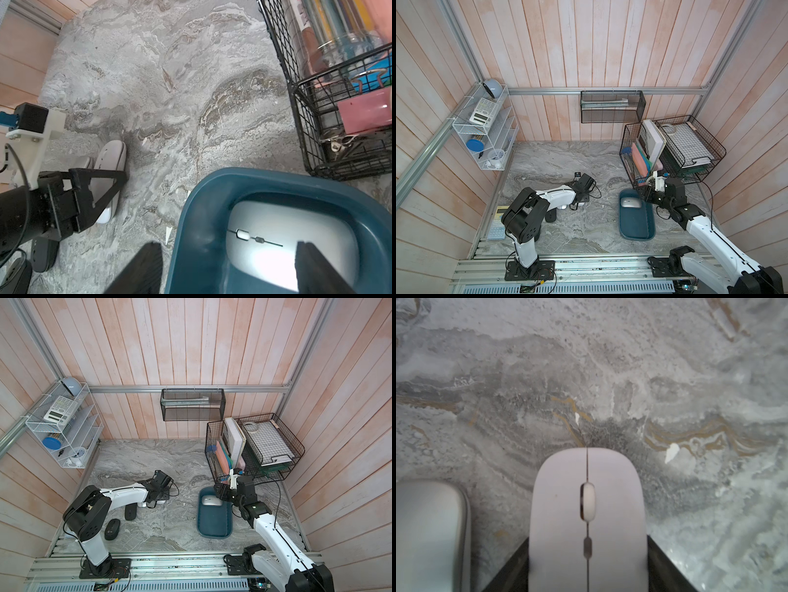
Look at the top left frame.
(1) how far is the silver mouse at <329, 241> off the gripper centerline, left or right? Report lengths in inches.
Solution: 2.8 inches to the right
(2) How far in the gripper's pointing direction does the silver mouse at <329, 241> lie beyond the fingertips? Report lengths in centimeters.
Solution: 5.9 centimeters
